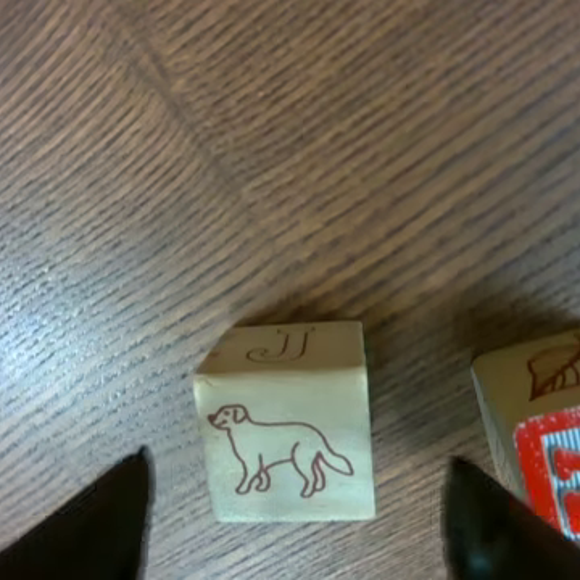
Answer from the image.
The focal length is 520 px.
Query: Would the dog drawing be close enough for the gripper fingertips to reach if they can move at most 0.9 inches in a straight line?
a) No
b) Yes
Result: b
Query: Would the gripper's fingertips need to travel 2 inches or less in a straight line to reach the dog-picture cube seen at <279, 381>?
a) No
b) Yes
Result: b
